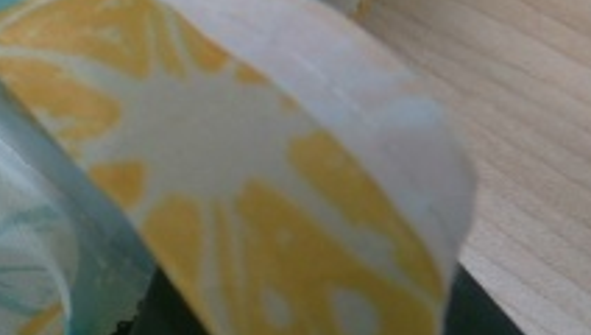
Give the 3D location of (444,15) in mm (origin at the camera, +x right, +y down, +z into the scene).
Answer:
(30, -31, 127)

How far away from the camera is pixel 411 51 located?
0.12 meters

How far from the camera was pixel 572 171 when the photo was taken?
0.397ft

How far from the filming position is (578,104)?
12.5 centimetres

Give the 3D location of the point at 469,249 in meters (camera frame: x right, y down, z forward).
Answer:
(0.031, 0.015, 0.115)

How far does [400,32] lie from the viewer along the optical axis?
12.5cm

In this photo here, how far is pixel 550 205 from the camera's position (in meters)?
0.12

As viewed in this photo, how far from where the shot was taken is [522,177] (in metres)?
0.12

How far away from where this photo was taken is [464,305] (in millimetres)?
72

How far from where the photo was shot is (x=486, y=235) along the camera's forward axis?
4.58 inches

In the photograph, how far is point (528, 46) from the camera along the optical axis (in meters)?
0.13
